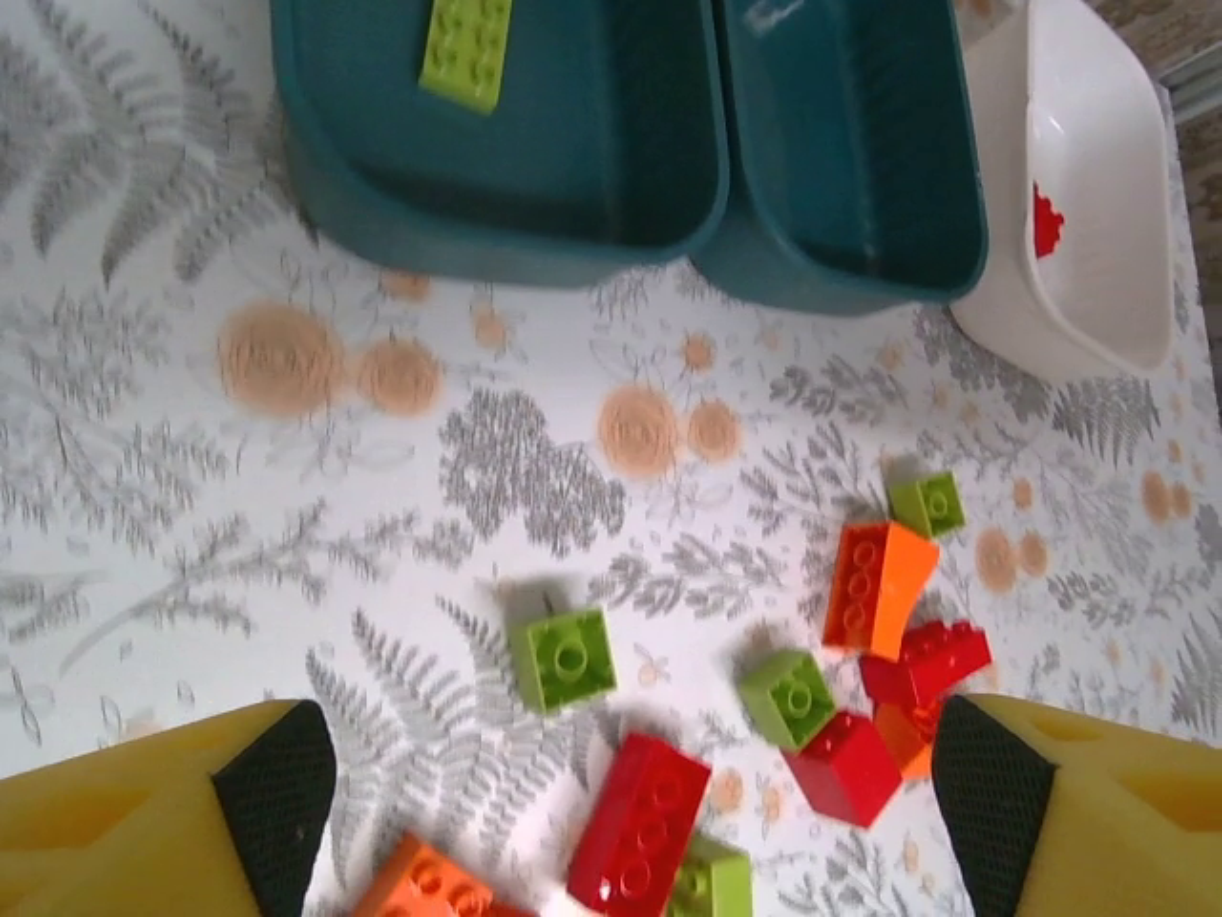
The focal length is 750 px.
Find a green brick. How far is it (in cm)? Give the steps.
Position in the image: (787, 696)
Endpoints: (767, 659), (808, 741)
Size in pixels = √((808 − 767)² + (741 − 659)²) = 92 px
True size ≈ 3.8 cm
Distance from the camera = focal length × true size ÷ size in pixels = 750 × 3.8 ÷ 92 = 31.0 cm
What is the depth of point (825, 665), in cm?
36.5
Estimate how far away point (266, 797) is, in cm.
7.9
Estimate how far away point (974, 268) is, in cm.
37.0
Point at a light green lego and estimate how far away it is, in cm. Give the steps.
Position in the image: (468, 29)
Endpoints: (426, 45), (504, 58)
Size in pixels = √((504 − 426)² + (58 − 45)²) = 79 px
True size ≈ 3.2 cm
Distance from the camera = focal length × true size ÷ size in pixels = 750 × 3.2 ÷ 79 = 30.4 cm
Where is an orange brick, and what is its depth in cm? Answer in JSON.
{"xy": [417, 883], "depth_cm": 23.3}
